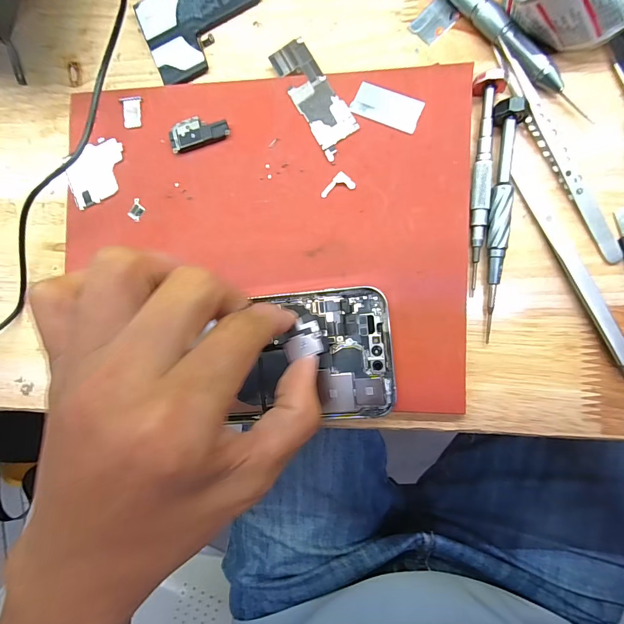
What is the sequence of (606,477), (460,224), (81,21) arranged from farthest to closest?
(606,477)
(81,21)
(460,224)

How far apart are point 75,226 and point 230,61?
0.475 ft

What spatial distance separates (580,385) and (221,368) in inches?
7.73

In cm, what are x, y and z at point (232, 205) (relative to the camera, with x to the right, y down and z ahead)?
(-4.8, -6.5, 21.6)

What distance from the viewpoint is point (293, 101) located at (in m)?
0.209

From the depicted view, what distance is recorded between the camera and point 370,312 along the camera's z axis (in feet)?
0.653

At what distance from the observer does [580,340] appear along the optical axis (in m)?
0.195

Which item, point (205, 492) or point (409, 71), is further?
point (409, 71)

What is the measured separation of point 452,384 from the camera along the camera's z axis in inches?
7.88

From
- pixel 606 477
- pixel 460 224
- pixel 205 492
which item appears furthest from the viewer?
pixel 606 477

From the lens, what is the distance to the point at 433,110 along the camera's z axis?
7.80 inches

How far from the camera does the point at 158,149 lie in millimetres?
221

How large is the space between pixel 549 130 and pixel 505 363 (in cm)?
12.8

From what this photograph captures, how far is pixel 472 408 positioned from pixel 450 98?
175 mm

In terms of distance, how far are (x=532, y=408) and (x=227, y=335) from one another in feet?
0.579

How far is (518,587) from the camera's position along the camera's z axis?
1.076 feet

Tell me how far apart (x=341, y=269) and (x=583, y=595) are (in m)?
0.385

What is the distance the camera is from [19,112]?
0.241m

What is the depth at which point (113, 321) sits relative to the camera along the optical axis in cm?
11.8

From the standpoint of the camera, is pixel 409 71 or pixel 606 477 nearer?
pixel 409 71

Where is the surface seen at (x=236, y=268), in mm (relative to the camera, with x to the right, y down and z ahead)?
(-46, -26, 214)

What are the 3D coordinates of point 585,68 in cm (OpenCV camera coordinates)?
(15.3, -13.6, 19.7)
